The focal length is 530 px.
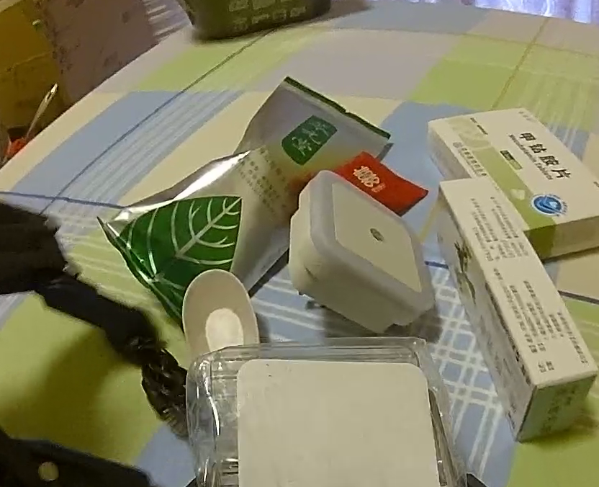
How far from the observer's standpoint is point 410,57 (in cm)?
47.8

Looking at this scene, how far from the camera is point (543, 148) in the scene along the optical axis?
11.58 inches

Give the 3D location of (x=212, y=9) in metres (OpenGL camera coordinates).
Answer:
(-0.100, 0.269, -0.569)

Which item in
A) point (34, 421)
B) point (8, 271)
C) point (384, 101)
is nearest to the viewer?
point (8, 271)

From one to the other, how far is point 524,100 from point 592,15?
110.3cm

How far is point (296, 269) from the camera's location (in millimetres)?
222

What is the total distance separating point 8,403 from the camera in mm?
248

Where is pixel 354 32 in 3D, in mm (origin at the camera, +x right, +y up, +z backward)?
(55, 231, -553)

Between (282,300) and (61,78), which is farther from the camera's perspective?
(61,78)

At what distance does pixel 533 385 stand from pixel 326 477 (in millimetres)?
90

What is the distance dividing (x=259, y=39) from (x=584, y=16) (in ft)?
3.496

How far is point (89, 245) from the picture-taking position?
0.341 meters

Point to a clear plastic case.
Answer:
[332, 460]

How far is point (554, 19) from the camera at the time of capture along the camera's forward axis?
1.782 feet

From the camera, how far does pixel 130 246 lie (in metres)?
0.267

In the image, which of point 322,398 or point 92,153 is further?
point 92,153

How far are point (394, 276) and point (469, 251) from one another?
36mm

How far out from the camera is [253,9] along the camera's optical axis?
578mm
